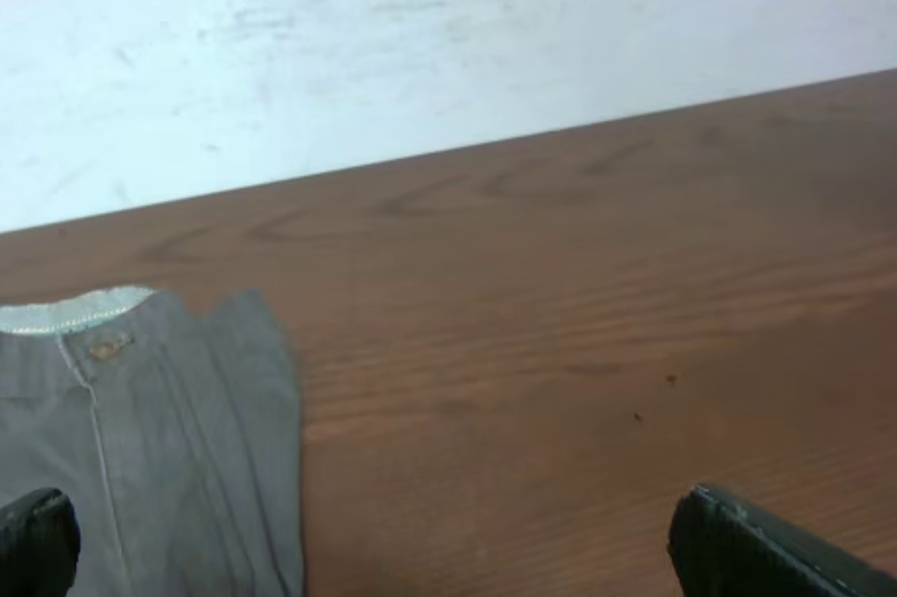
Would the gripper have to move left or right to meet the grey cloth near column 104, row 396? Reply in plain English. The grey cloth near column 104, row 396 is positioned to the gripper's left.
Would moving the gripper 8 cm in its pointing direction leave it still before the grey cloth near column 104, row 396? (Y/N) Y
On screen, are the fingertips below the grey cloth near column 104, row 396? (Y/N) Y.
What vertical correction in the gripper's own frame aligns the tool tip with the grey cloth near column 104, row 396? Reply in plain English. In gripper coordinates, the vertical correction needed to align with the grey cloth near column 104, row 396 is 10.2 cm down.
